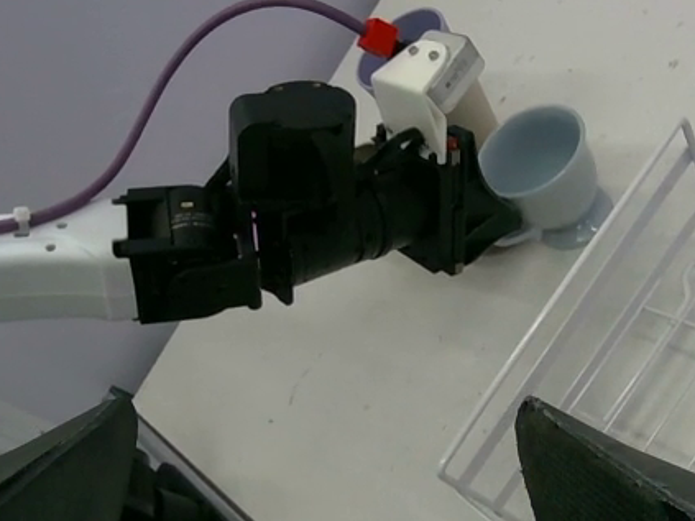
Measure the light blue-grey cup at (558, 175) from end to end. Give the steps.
True span ≈ 11.2 cm
Edge pixels: (505, 122), (603, 221)
Span in pixels = √((603 − 505)² + (221 − 122)²) = 139 px
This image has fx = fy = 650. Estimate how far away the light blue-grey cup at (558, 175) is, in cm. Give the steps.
Depth = focal length × true span ÷ span in pixels = 650 × 11.2 ÷ 139 = 52.4 cm
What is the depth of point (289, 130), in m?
0.342
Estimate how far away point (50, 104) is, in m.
0.726
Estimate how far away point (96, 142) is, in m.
0.768
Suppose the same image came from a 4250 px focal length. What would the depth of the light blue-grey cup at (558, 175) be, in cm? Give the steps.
Depth = focal length × true span ÷ span in pixels = 4250 × 11.2 ÷ 139 = 342.4 cm
